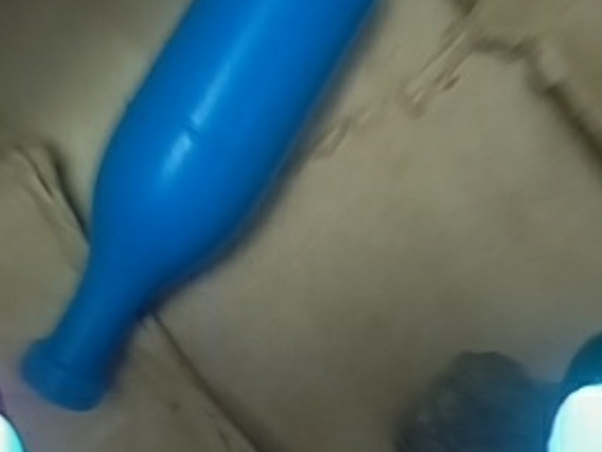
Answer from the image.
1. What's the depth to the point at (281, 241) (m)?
0.161
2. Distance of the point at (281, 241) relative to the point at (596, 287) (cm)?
7.4
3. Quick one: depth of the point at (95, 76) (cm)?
15.3
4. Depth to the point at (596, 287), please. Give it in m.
0.171
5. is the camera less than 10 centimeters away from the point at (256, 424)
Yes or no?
no
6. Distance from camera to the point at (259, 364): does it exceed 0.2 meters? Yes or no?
no
